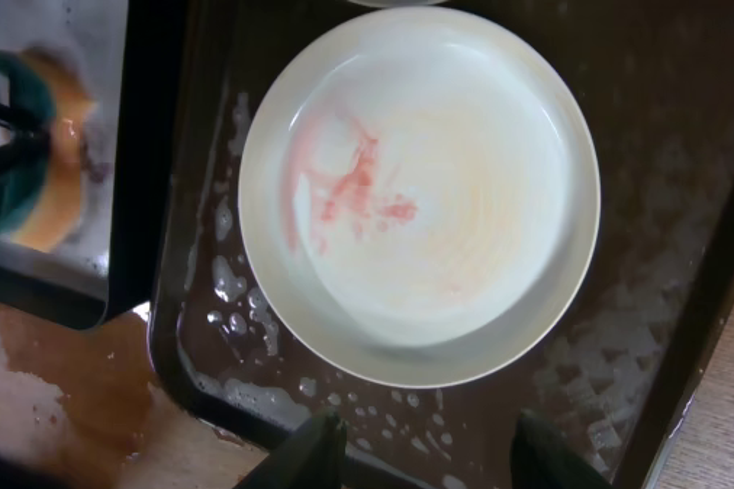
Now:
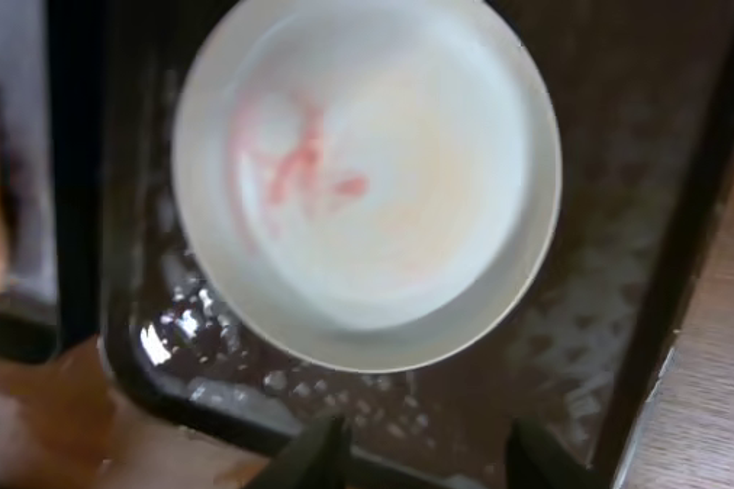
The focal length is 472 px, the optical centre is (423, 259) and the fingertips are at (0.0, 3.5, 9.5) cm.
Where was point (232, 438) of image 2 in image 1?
[257, 440]
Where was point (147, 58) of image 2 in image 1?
[223, 81]
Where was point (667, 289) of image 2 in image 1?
[695, 330]
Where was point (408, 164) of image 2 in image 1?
[455, 195]
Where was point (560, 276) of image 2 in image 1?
[592, 309]
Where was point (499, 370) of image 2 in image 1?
[527, 395]
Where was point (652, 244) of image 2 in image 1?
[682, 286]
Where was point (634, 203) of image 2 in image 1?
[667, 246]
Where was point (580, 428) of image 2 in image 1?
[601, 460]
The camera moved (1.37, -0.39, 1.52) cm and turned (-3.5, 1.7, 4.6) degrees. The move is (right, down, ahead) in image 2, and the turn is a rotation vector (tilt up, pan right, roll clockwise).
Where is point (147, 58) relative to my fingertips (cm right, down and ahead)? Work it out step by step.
In image 1: (223, 81)
Lens distortion: small
With the camera's turn undone = (223, 81) rotated by (3.5, -1.7, -4.6) degrees = (186, 63)
Disparity in x = 186 − 147 = 39 px
Pixels from centre = 186 − 423 = -237 px
Depth = (focal length × move right − pixels from centre × move ahead) ÷ disparity = (472 × 1.37 − (-237) × 1.52) ÷ 39 = (646.64 − (-360.24)) ÷ 39 = 1006.88 ÷ 39 = 25.8 cm
Right of the camera ≈ -15.3 cm
Down from the camera ≈ -11.1 cm
From the fingertips = (right, down, depth) − fingertips = (-15.3, -11.1, 25.8) − (0.0, 3.5, 9.5) = (-15.3, -14.6, 16.3) cm
Is that point where the fingertips would close? no
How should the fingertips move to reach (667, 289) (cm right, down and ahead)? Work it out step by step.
In image 1: (695, 330)
Lens distortion: small
With the camera's turn undone = (695, 330) rotated by (3.5, -1.7, -4.6) degrees = (679, 279)
Disparity in x = 679 − 667 = 12 px
Pixels from centre = 679 − 423 = 256 px
Depth = (focal length × move right − pixels from centre × move ahead) ÷ disparity = (472 × 1.37 − 256 × 1.52) ÷ 12 = (646.64 − 389.12) ÷ 12 = 257.52 ÷ 12 = 21.5 cm
Right of the camera = (x − centre x) × depth ÷ focal length = (667 − 423) × 21.5 ÷ 472 = 11.1 cm
Down from the camera = (y − centre y) × depth ÷ focal length = (289 − 259) × 21.5 ÷ 472 = 1.4 cm
From the fingertips = (right, down, depth) − fingertips = (11.1, 1.4, 21.5) − (0.0, 3.5, 9.5) = (11.1, -2.1, 12.0) cm
Is that point where the fingertips would close? no
